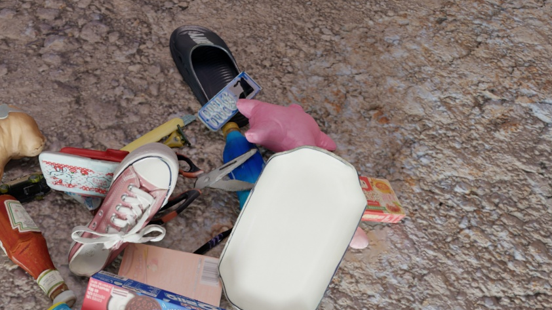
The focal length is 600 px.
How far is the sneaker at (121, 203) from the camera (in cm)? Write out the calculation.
Edges: (171, 148), (79, 275)
Actual size across the line of sight ≈ 22.3 cm
Size in the image = sqrt((171 - 79)^2 + (275 - 148)^2) = 157 px
Distance = focal length * actual size / size in the image = 600 * 22.3 / 157 = 85.2 cm
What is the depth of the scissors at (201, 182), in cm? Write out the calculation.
Edges: (149, 223), (257, 149)
Actual size across the line of sight ≈ 21.2 cm
Size in the image = sqrt((257 - 149)^2 + (223 - 149)^2) = 131 px
Distance = focal length * actual size / size in the image = 600 * 21.2 / 131 = 97.1 cm
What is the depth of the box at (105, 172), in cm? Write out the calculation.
Edges: (40, 169), (178, 171)
Actual size across the line of sight ≈ 21.5 cm
Size in the image = sqrt((178 - 40)^2 + (171 - 169)^2) = 138 px
Distance = focal length * actual size / size in the image = 600 * 21.5 / 138 = 93.5 cm
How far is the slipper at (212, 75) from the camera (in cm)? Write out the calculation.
Edges: (185, 25), (240, 127)
Actual size across the line of sight ≈ 21.9 cm
Size in the image = sqrt((240 - 185)^2 + (127 - 25)^2) = 116 px
Distance = focal length * actual size / size in the image = 600 * 21.9 / 116 = 113.3 cm
